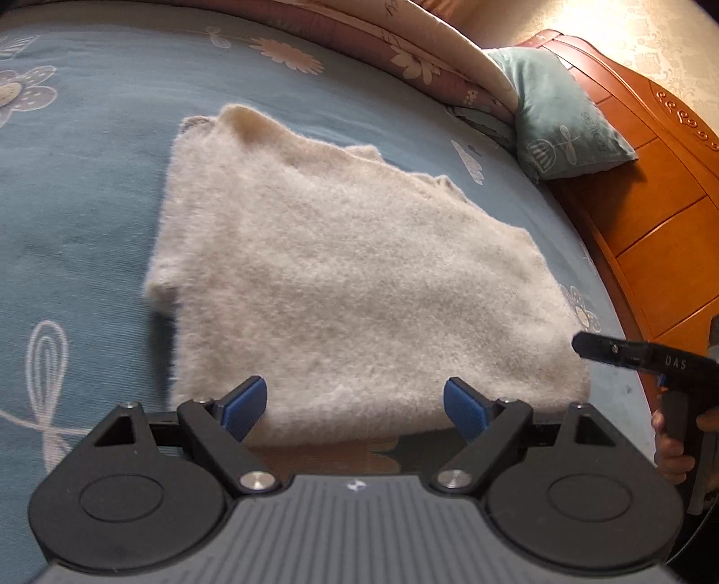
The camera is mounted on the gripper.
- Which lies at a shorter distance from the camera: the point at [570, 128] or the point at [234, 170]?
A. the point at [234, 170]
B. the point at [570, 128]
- A. the point at [234, 170]
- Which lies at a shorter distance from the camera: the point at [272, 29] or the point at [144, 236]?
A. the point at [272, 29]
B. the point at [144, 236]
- B. the point at [144, 236]
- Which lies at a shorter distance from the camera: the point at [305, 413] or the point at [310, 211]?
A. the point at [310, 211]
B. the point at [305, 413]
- B. the point at [305, 413]
